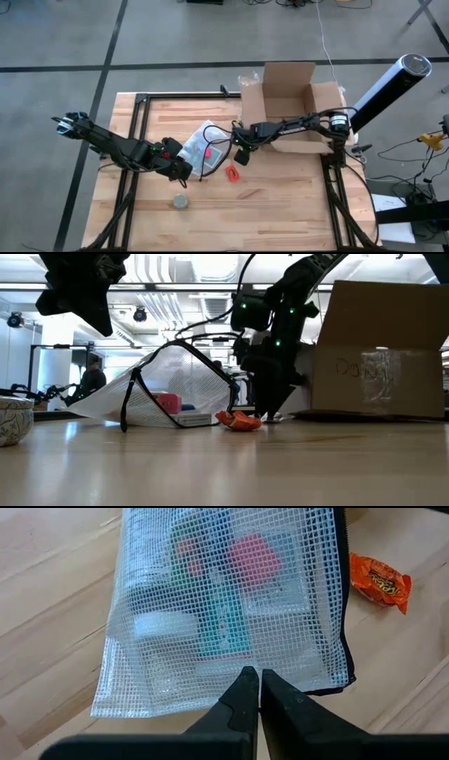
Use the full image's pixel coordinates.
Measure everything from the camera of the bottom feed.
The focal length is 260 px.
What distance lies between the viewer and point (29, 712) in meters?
0.221

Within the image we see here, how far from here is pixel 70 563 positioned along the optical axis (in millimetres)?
246

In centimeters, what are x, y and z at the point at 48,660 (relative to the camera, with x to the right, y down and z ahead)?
(-15.1, 2.2, 23.0)

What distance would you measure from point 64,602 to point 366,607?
11.87 inches

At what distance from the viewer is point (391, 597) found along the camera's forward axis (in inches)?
10.47

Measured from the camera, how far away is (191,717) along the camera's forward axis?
0.231 m

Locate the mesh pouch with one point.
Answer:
[225, 590]

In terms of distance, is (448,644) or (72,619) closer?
(72,619)

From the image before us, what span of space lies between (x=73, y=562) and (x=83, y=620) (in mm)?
57

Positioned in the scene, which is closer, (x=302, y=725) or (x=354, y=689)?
(x=302, y=725)

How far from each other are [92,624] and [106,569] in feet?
0.175

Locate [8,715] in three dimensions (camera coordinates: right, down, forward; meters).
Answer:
(-0.175, 0.066, 0.219)

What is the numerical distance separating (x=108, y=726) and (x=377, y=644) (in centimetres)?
27.6

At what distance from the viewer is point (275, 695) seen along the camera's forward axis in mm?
79

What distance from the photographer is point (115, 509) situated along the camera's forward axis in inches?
10.21

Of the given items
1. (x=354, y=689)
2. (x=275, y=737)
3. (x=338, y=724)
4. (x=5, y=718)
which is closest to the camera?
(x=338, y=724)

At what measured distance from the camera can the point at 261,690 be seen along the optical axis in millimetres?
92

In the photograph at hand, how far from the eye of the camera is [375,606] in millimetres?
282
